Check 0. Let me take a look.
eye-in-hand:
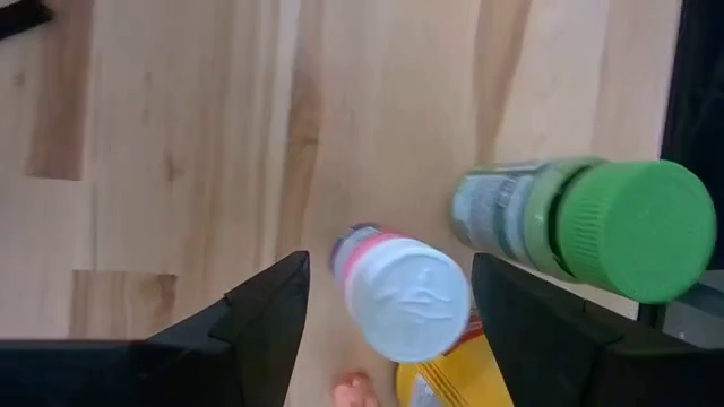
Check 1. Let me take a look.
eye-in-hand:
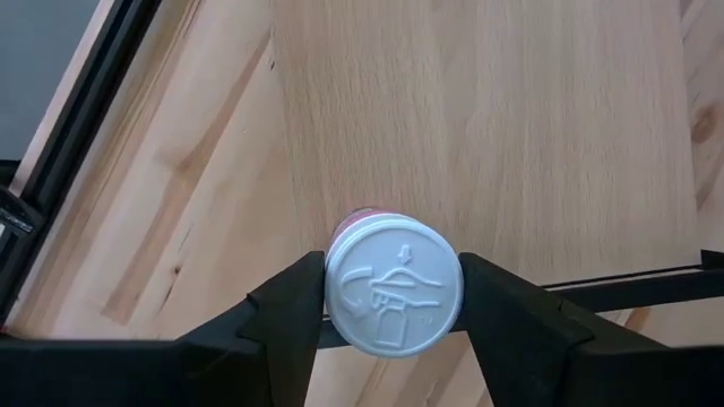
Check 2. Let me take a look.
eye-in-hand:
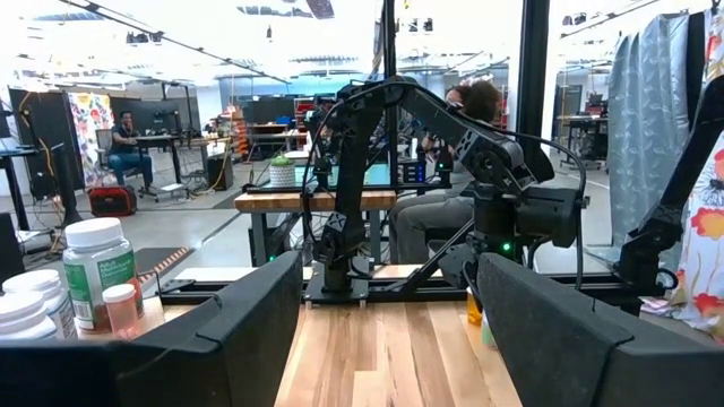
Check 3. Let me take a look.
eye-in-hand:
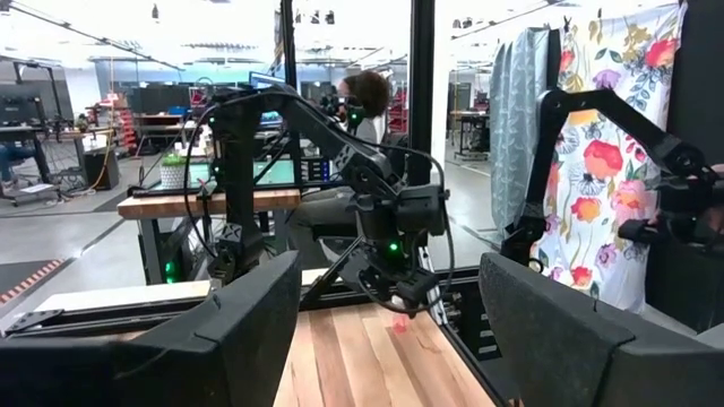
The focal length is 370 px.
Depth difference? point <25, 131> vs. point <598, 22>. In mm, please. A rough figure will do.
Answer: 2397
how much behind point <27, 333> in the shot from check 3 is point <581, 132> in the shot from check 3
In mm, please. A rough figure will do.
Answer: 1706
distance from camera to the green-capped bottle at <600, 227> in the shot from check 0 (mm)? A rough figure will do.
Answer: 108
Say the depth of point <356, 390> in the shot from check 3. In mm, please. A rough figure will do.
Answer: 520
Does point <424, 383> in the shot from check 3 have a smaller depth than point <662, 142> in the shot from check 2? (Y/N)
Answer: Y
